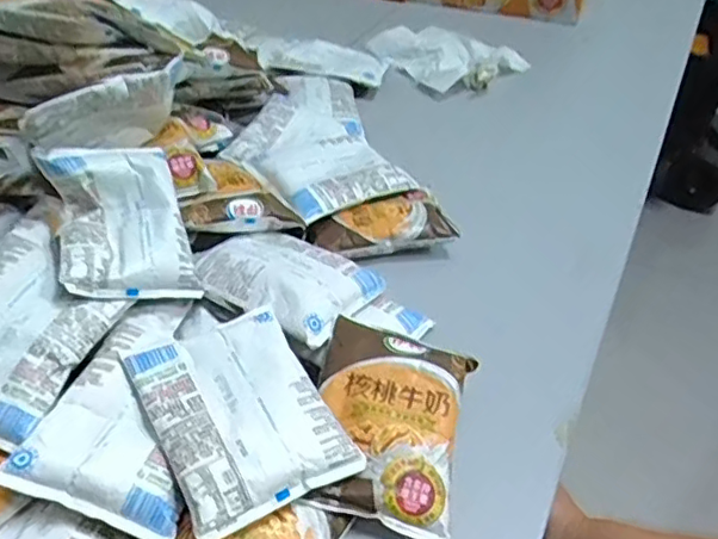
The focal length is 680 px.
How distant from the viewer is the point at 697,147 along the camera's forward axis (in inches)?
64.22

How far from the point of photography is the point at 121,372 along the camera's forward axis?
1.324 ft

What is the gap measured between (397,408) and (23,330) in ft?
0.744

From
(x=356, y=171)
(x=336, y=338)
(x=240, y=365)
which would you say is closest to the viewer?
(x=240, y=365)

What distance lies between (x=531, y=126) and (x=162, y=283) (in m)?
0.527

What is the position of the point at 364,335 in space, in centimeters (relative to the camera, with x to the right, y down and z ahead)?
(0.4, 4.4, 44.9)

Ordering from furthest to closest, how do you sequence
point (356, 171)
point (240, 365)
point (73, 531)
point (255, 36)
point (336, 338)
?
point (255, 36), point (356, 171), point (336, 338), point (240, 365), point (73, 531)

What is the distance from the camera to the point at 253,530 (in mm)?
358

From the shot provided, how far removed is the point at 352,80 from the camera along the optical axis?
770 millimetres

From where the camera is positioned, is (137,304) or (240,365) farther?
(137,304)

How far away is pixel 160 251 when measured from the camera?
45.0cm

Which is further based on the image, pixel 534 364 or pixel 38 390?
pixel 534 364

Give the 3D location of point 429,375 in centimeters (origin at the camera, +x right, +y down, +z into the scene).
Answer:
(4.4, 6.6, 42.2)

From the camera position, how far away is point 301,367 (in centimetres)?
40.8

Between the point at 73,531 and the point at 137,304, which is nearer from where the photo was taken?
the point at 73,531

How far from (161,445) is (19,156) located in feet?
0.859

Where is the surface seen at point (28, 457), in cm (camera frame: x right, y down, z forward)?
(-17.3, 9.8, 35.4)

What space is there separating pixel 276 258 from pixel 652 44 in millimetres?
609

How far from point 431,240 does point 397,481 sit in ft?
0.741

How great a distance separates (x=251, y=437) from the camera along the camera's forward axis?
369 mm

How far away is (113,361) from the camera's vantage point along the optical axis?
0.409 metres

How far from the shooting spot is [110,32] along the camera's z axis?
1.639ft

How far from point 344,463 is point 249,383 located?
0.071m
